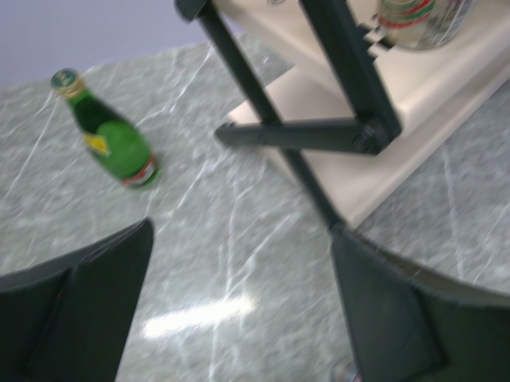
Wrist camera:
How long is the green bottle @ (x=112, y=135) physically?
18.2 cm

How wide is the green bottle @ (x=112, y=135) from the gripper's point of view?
5.3 cm

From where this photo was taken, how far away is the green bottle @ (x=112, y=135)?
36.9 cm

